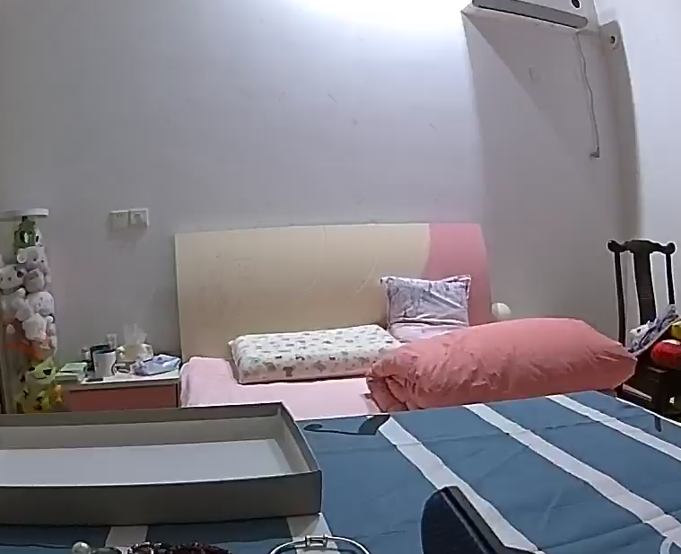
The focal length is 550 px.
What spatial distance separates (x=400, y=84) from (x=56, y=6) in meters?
1.731

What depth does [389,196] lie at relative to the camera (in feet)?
8.676

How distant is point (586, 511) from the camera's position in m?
0.375

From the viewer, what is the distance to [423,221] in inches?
105.76

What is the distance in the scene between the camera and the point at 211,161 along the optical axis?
2.432 meters

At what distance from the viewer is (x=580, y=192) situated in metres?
2.950

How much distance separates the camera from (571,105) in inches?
116.29

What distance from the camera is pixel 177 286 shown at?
2.338 meters

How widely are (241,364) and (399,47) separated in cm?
177.3

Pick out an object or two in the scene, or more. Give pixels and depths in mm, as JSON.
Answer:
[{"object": "chair", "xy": [643, 311], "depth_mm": 2497}, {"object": "empty grey tray", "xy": [121, 499], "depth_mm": 350}, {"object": "bed", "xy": [374, 372], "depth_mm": 1781}]

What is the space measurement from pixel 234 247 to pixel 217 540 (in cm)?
212.1

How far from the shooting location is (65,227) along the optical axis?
7.417ft

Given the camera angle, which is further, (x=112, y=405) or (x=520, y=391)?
(x=112, y=405)

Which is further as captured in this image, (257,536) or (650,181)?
(650,181)

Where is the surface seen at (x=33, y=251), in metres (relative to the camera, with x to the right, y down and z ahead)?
(-1.255, -0.127, 2.045)

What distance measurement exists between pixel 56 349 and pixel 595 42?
3.515 meters

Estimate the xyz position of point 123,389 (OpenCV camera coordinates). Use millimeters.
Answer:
(-836, 435, 2004)

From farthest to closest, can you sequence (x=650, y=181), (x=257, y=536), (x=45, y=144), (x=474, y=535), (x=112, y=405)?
1. (x=650, y=181)
2. (x=45, y=144)
3. (x=112, y=405)
4. (x=257, y=536)
5. (x=474, y=535)
